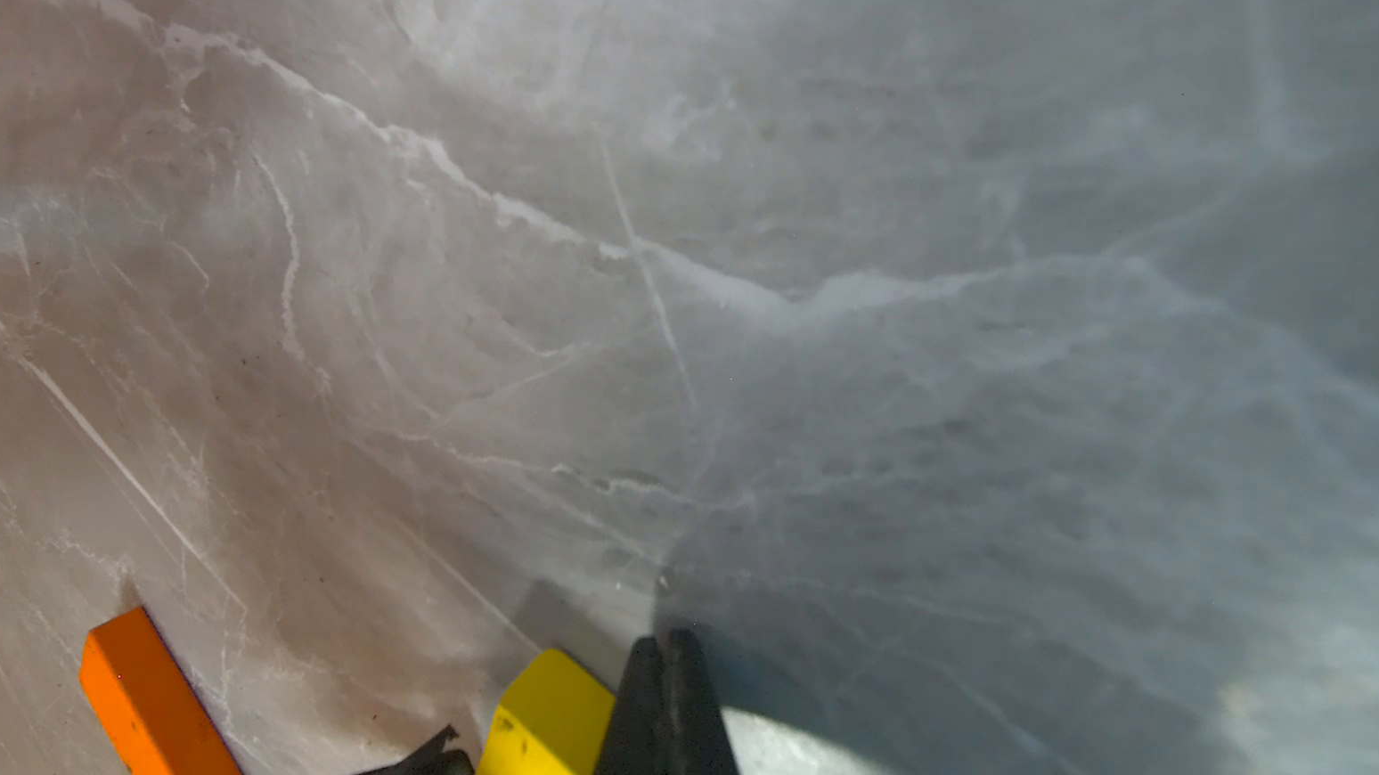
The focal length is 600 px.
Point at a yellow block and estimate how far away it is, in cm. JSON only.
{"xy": [553, 713], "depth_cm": 10.0}
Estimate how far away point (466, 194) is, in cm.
10.2
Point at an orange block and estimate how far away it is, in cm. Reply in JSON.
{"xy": [179, 761], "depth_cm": 17.9}
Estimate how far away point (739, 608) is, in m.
0.091
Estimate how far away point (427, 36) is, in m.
0.100
